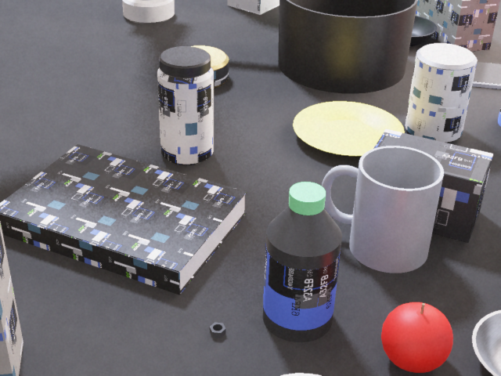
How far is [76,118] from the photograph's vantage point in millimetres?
1018

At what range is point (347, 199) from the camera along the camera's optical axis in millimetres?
876

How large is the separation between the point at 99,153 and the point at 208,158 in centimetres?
13.4

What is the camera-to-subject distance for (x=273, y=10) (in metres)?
1.365

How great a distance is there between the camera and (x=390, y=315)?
2.149 ft

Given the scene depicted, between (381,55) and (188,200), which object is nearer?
(188,200)

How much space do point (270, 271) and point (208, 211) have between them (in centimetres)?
15.8

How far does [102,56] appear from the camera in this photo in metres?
1.183

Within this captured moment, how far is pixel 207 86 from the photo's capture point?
2.881 feet

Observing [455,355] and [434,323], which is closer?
[434,323]

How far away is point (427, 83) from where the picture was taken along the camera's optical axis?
3.101 feet

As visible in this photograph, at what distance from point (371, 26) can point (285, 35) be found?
13.3 centimetres

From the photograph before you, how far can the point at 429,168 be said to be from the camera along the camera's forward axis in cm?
77.1

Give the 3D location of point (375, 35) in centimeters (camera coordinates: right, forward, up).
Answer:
(17.1, 105.3, 20.8)

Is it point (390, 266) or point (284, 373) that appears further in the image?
point (390, 266)

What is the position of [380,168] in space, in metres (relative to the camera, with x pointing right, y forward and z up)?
(0.133, 0.791, 0.020)

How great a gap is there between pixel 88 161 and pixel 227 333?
29.3cm
